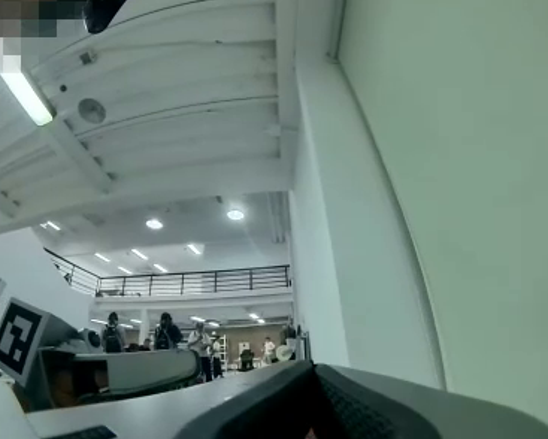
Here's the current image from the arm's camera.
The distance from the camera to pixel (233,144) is 1.90m.
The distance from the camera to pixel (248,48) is 1.25m.
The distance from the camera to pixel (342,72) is 0.96m.
